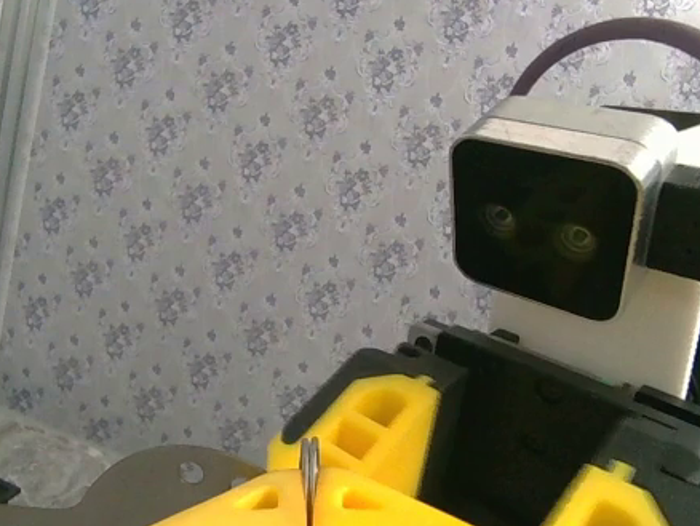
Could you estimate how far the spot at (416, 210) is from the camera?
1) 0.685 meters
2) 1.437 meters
1)
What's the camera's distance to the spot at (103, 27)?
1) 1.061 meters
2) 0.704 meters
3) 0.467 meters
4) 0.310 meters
2)
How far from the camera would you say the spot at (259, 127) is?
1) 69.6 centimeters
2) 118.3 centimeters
1)
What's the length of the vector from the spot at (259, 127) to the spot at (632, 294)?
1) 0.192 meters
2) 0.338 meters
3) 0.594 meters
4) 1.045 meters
3)
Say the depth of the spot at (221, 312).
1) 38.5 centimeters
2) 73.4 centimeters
2)
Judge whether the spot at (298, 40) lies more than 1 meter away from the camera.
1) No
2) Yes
1)
